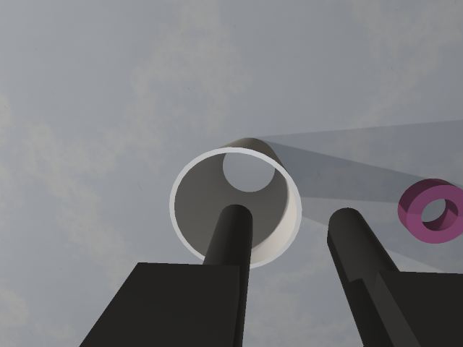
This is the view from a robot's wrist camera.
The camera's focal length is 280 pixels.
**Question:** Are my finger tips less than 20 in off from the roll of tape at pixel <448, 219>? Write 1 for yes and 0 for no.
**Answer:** 1

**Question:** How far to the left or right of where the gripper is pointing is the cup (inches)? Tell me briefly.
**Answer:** 1.3 in left, approximately.

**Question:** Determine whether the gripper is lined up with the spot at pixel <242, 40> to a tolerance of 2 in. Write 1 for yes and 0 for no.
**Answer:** 0

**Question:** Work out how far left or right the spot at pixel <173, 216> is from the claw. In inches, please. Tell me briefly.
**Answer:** 2.6 in left or so.

